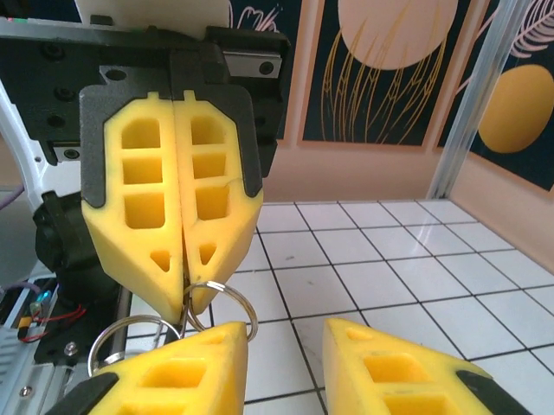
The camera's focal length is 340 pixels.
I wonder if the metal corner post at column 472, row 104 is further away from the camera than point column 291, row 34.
Yes
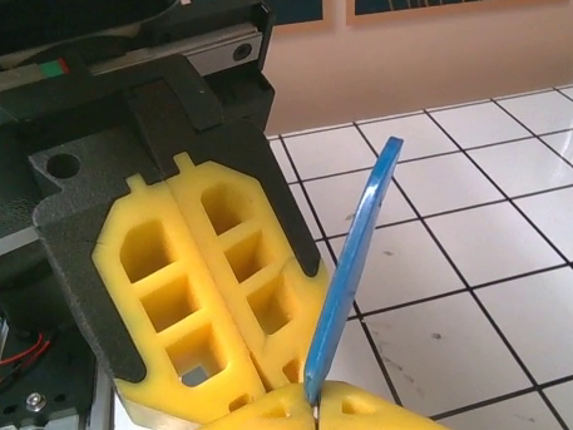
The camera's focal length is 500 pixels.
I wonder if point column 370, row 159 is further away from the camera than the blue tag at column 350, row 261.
Yes
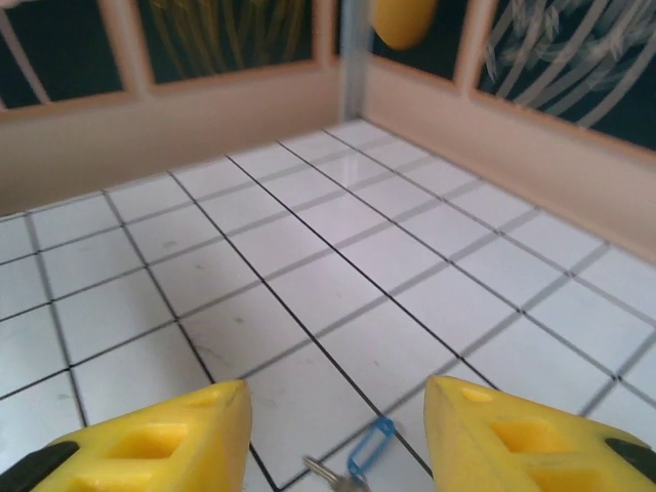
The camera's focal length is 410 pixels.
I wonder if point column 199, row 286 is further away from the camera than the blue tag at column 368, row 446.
Yes
